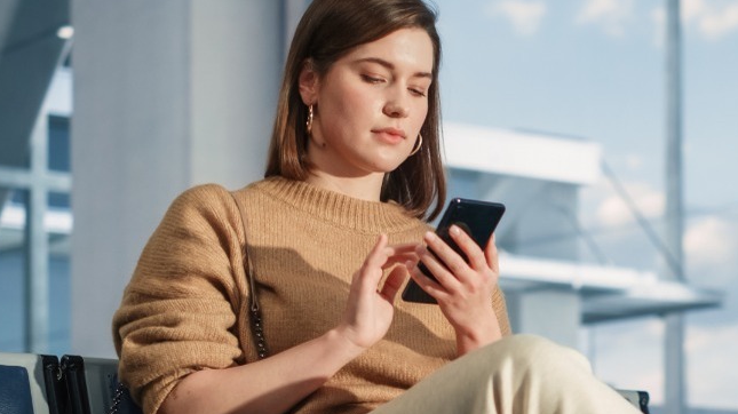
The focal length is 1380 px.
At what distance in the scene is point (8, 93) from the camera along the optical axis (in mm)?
5858

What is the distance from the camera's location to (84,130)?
5561 mm

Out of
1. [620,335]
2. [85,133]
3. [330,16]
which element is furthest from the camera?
[85,133]

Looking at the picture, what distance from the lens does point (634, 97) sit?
4.32 metres

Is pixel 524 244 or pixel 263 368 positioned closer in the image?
pixel 263 368

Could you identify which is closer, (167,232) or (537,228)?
(167,232)

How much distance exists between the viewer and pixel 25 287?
5736 millimetres

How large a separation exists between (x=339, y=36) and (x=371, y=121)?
0.48 ft

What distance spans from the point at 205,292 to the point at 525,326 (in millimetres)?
2731

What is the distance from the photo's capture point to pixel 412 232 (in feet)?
7.67

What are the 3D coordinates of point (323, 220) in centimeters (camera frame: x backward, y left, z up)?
(-222, 7, -2)

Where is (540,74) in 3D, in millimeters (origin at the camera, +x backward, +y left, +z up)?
(-4531, -563, 434)

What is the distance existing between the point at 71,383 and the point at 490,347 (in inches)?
31.5

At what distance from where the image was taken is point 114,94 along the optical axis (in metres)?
5.44

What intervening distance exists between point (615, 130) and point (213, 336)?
8.62 ft

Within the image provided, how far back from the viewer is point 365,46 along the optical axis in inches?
85.2

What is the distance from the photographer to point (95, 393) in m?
2.08

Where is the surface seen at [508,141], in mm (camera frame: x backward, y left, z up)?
(-4653, -470, 222)

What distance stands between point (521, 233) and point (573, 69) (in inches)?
23.0

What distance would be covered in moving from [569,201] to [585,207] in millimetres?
68

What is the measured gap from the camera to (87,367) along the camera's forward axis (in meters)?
2.08

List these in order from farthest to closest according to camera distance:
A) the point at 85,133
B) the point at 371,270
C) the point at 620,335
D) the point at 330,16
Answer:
the point at 85,133
the point at 620,335
the point at 330,16
the point at 371,270

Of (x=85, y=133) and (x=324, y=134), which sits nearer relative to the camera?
(x=324, y=134)
